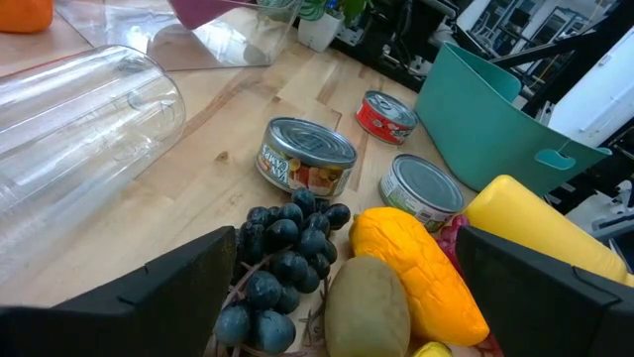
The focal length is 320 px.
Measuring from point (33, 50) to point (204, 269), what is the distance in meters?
0.32

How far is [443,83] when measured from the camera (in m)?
0.50

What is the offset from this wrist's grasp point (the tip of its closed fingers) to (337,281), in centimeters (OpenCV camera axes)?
(0.1, 4.2, 8.9)

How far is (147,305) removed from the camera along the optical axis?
6.0cm

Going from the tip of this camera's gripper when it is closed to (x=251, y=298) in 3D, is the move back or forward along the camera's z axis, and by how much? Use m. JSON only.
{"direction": "forward", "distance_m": 0.049}

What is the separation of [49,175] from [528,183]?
0.50 metres

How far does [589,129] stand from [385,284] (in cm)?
64.5

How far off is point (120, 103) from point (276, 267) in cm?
13.7

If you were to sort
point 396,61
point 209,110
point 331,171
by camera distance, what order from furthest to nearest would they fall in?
point 396,61 → point 209,110 → point 331,171

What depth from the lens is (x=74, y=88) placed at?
0.573 ft

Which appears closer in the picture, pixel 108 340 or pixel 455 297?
pixel 108 340

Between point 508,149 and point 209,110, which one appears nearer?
point 209,110

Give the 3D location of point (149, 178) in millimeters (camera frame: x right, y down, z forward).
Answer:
(-122, -2, 227)

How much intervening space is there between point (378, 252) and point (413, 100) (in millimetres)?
482

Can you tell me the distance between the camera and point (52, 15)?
0.994 ft

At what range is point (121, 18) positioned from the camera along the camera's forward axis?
1.250 ft

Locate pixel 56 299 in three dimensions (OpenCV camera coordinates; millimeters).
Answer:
(-126, 57, 152)

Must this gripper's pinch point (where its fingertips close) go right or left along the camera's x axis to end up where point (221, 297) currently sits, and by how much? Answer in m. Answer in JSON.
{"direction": "left", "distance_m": 0.039}

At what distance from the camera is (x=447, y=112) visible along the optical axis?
0.49 meters

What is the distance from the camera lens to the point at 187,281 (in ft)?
0.24

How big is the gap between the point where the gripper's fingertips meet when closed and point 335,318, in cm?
9.0

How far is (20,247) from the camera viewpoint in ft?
0.53

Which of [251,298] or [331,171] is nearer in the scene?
[251,298]

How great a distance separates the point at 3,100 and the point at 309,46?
517 mm

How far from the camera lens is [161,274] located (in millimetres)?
70

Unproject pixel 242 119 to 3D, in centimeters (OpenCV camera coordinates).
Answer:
(-8.1, -6.5, 33.3)

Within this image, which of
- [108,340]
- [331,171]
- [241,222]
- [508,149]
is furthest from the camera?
[508,149]
